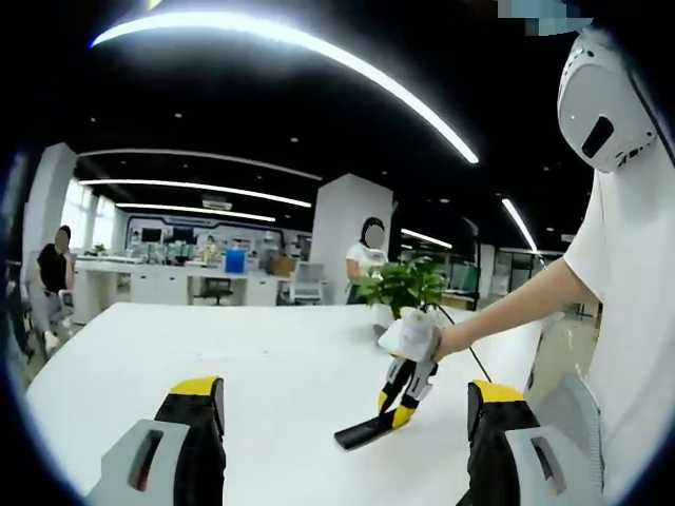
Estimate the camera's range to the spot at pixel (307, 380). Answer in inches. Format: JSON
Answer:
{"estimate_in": 18.5}
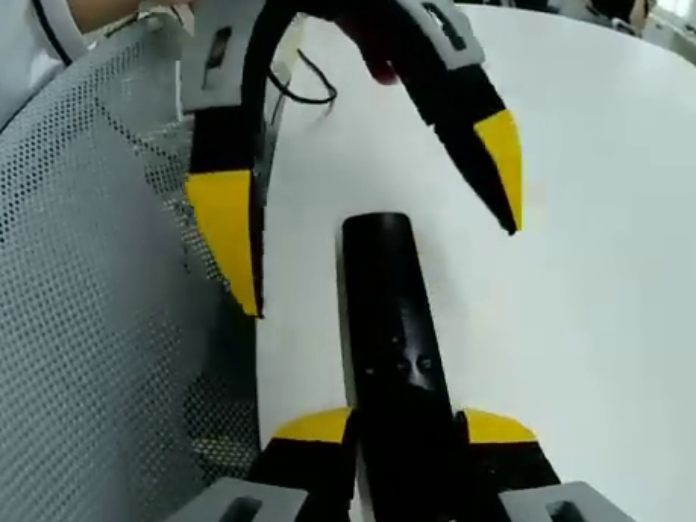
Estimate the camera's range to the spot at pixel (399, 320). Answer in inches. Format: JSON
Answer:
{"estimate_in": 5.2}
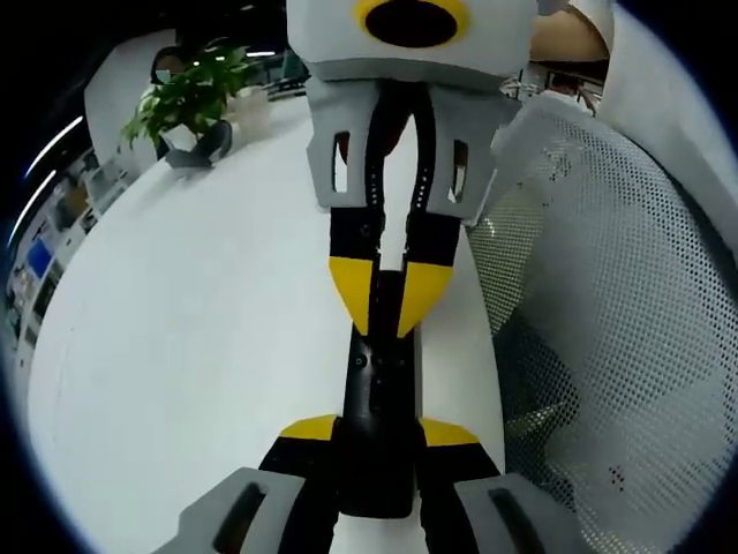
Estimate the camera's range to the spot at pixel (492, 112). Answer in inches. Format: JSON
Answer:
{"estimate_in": 2.9}
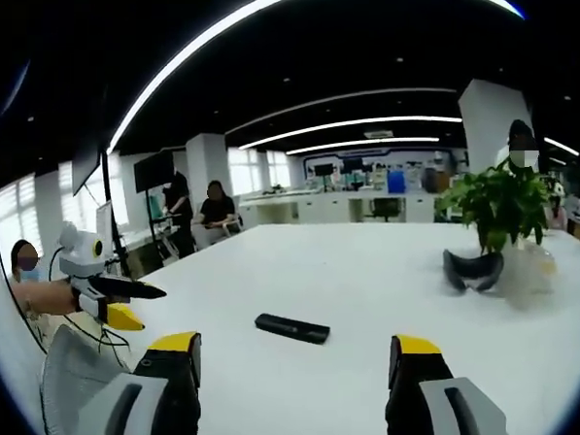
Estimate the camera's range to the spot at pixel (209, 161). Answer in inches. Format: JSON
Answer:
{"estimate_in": 136.9}
